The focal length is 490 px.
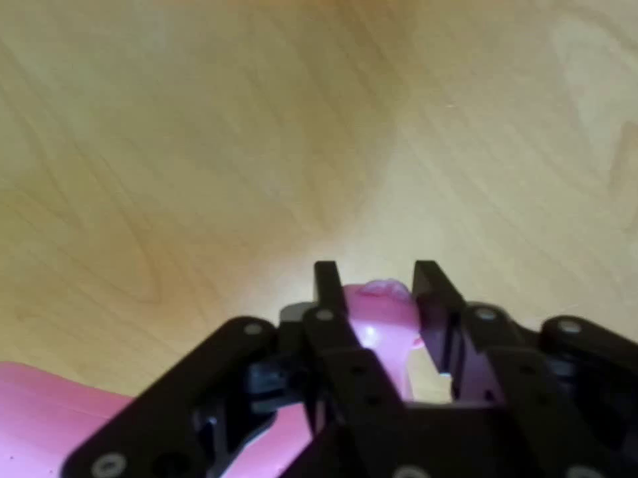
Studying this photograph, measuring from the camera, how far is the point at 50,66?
0.21 meters

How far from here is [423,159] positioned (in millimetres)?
242

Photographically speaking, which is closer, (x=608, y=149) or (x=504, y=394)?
(x=504, y=394)

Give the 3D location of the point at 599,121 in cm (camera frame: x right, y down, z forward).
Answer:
(12.9, -5.4, 23.6)

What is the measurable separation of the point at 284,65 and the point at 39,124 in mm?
121

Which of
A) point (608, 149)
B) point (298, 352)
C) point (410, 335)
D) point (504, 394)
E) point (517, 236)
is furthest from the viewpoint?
point (517, 236)

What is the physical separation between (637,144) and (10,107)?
0.974ft

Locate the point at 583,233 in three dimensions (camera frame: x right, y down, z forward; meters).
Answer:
(0.137, -0.003, 0.264)

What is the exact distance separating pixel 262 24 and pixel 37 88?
108mm

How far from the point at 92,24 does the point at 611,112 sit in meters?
0.24

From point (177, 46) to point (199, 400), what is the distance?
0.562ft

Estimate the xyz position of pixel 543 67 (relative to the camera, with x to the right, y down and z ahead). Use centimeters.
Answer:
(9.8, -7.6, 22.4)

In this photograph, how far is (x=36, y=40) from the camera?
0.21 meters

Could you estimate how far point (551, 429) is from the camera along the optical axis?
0.267ft

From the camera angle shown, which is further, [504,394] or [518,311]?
[518,311]

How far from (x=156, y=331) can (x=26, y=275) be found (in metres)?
0.08

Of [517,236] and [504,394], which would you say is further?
[517,236]

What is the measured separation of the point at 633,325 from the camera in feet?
0.96

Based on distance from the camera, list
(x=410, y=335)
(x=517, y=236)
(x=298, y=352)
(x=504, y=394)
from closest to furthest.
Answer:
(x=504, y=394)
(x=298, y=352)
(x=410, y=335)
(x=517, y=236)

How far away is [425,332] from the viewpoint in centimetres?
15.6

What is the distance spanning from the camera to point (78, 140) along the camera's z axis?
9.04 inches

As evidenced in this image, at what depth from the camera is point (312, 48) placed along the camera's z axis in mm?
215

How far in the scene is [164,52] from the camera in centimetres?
21.3
